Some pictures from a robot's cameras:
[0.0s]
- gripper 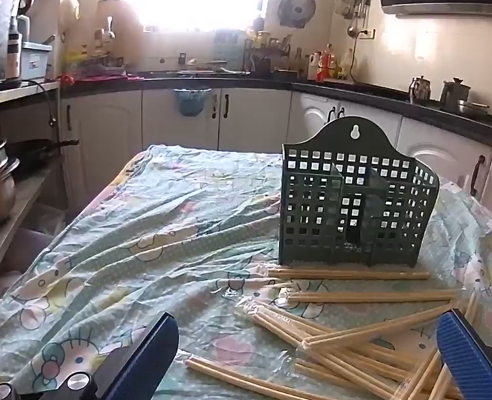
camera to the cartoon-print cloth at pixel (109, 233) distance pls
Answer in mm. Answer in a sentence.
In this image, the depth of the cartoon-print cloth at pixel (109, 233) is roughly 385 millimetres.

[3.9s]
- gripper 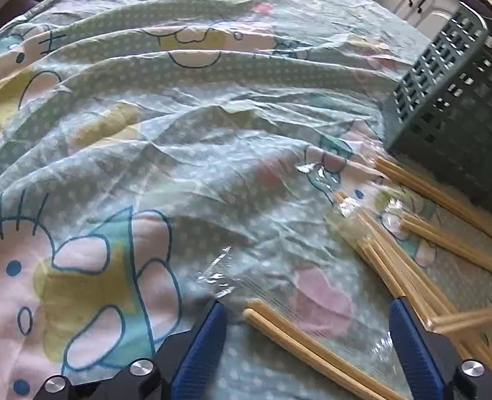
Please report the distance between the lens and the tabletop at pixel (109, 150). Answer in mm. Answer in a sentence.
Judging by eye, the tabletop at pixel (109, 150) is 135 millimetres from the camera.

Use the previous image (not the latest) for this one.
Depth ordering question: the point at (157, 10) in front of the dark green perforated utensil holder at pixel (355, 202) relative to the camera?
no

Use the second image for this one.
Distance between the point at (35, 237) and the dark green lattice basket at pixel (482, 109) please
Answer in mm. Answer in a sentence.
Between the point at (35, 237) and the dark green lattice basket at pixel (482, 109), the distance is 262 millimetres.

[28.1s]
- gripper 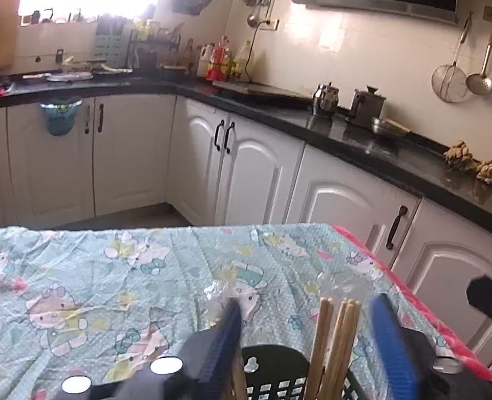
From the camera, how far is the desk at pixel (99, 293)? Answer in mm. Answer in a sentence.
Seen from the camera, the desk at pixel (99, 293) lies at a depth of 416 millimetres.

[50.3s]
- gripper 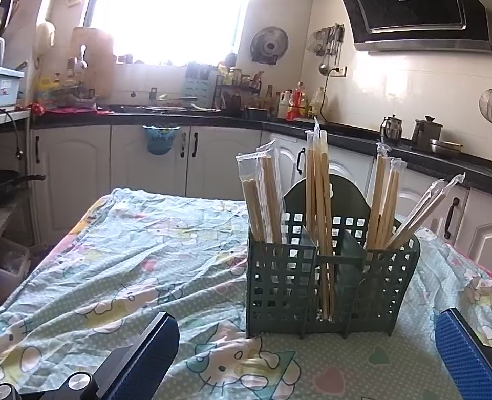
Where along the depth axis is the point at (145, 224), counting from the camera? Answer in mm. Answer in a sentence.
Seen from the camera, the point at (145, 224) lies at a depth of 577 millimetres.

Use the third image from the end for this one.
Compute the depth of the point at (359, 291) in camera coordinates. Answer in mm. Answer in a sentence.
The estimated depth of the point at (359, 291) from the camera is 141 millimetres.

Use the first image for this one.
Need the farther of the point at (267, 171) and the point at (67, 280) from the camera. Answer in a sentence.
Of the point at (267, 171) and the point at (67, 280), the one farther from the camera is the point at (267, 171).

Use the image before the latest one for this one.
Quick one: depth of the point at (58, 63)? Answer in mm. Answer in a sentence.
Measured from the camera, the point at (58, 63) is 1423 millimetres away.

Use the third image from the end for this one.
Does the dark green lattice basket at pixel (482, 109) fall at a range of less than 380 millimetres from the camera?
yes

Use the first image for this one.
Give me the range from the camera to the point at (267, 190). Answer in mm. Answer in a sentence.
In camera coordinates, the point at (267, 190) has a depth of 559 millimetres.

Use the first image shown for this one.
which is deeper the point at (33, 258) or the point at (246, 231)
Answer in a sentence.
Of the pair the point at (33, 258) and the point at (246, 231), the one farther out is the point at (33, 258).

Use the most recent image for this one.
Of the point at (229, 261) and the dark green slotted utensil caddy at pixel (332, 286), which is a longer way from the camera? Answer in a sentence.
Of the point at (229, 261) and the dark green slotted utensil caddy at pixel (332, 286), the one farther from the camera is the point at (229, 261).

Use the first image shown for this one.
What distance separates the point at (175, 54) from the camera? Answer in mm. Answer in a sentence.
The point at (175, 54) appears at a camera distance of 1933 millimetres.

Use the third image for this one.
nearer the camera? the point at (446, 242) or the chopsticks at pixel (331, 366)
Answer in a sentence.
In the depth comparison of the point at (446, 242) and the chopsticks at pixel (331, 366), the closer one is the chopsticks at pixel (331, 366).

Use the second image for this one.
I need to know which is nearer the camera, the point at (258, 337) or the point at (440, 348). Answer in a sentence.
Of the point at (258, 337) and the point at (440, 348), the lower depth value goes to the point at (440, 348).

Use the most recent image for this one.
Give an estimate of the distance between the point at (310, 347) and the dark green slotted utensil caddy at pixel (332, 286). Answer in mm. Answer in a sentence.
Measured in 3D, the distance from the point at (310, 347) to the dark green slotted utensil caddy at pixel (332, 286) is 68 millimetres.

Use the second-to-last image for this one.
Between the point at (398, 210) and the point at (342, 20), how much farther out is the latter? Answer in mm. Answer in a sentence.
The distance from the camera to the point at (342, 20) minus the distance to the point at (398, 210) comes out to 617 millimetres.

